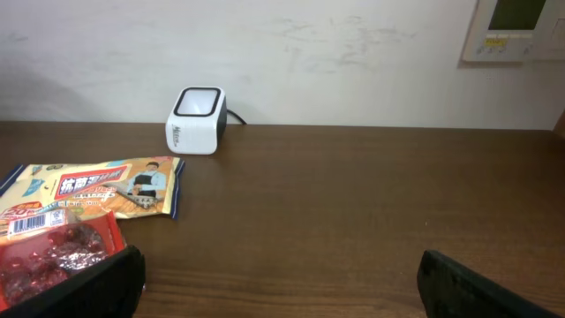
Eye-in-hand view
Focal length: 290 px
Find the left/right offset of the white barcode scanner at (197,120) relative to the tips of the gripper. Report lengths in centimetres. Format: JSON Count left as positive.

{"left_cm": 14.4}

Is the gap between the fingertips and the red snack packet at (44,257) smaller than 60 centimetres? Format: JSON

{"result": true}

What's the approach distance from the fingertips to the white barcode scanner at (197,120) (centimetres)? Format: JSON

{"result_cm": 39.9}

